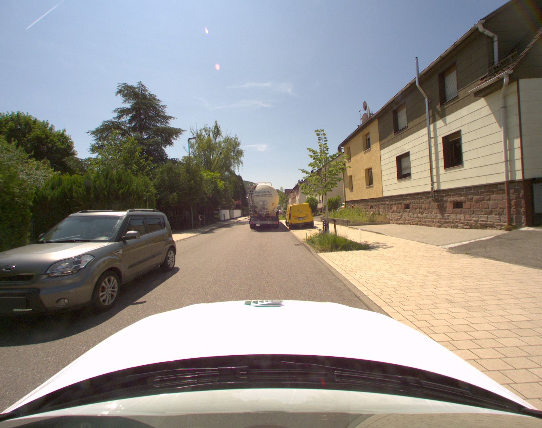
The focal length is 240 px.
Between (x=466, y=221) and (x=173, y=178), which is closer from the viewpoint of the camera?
(x=466, y=221)

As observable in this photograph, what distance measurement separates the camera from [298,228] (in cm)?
1940

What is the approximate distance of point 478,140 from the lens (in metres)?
9.29

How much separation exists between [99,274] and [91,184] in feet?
35.5

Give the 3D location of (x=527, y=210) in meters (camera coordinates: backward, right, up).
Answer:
(-7.94, 8.09, 0.11)

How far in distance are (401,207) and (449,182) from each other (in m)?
4.27

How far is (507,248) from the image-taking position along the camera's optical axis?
21.7 feet

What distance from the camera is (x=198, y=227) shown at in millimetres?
23192

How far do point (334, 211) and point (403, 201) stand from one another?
6.58m

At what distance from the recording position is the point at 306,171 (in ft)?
33.9

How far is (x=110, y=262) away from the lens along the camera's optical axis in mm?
3833

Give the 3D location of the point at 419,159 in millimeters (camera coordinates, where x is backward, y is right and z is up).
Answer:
(-12809, 7732, 2807)

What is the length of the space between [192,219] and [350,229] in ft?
45.1

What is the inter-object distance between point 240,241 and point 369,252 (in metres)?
6.53

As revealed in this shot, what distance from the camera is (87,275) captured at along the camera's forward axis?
140 inches

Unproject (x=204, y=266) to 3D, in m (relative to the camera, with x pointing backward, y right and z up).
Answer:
(-6.67, -1.89, -1.46)

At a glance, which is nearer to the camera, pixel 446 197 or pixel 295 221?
pixel 446 197

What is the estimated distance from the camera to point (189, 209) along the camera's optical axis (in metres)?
20.7

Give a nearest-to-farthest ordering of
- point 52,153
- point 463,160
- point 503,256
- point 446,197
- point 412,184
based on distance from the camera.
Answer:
point 503,256
point 463,160
point 446,197
point 412,184
point 52,153

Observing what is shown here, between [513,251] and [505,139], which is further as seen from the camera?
[505,139]

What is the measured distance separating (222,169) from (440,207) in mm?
28587

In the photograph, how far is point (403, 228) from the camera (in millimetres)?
12393

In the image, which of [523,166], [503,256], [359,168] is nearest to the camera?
[503,256]
